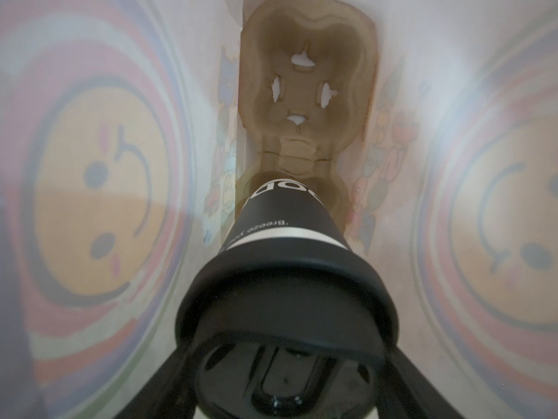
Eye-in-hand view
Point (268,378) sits 72 millimeters from the camera.
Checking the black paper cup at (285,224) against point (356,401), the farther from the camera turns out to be the black paper cup at (285,224).
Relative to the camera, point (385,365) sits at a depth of 71 millimeters.
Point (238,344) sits 66 millimeters from the camera.
